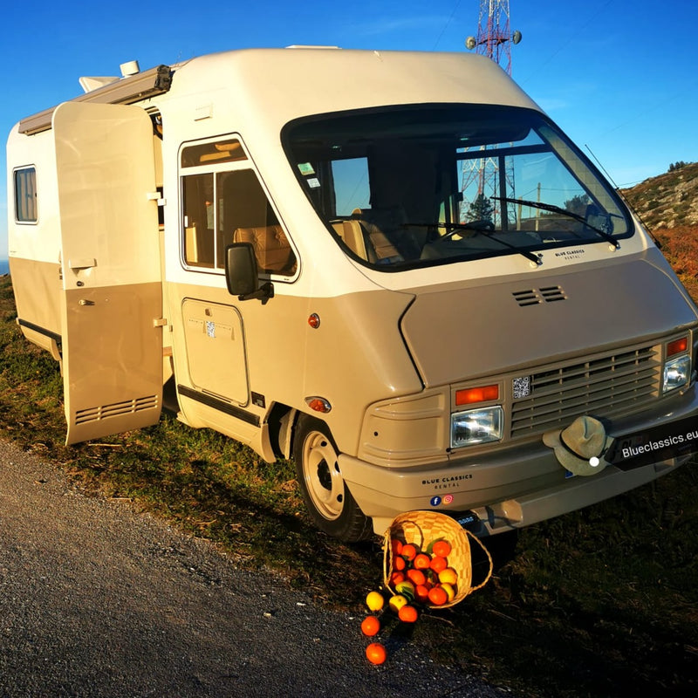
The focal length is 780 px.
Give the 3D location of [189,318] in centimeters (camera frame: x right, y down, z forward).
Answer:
(-119, -23, 582)

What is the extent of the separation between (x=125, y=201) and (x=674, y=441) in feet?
14.3

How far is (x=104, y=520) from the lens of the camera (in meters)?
5.40

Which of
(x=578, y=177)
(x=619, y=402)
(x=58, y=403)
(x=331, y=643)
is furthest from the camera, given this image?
(x=58, y=403)

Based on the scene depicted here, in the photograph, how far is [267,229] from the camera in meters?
4.84

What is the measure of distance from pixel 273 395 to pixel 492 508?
1.55m

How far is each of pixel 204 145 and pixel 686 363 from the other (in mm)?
3475

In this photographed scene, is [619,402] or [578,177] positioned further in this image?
[578,177]

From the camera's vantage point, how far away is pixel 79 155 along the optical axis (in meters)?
5.85

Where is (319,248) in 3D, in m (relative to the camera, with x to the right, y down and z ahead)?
(-0.17, -0.57, 4.40)

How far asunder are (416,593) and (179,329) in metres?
2.91

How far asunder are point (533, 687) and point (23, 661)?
2.39 meters

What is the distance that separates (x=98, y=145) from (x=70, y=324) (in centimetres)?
138

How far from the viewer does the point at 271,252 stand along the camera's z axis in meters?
4.85

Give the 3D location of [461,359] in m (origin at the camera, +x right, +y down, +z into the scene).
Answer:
(0.58, 0.05, 4.02)

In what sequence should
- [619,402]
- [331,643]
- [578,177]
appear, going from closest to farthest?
[331,643] < [619,402] < [578,177]

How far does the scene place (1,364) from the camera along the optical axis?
10.1 meters

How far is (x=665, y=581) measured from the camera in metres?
4.26

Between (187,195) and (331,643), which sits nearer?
(331,643)

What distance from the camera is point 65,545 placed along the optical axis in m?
5.02

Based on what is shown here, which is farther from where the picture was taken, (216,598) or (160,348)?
(160,348)

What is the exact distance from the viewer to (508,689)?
3.36 m

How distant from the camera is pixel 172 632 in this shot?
3.96m
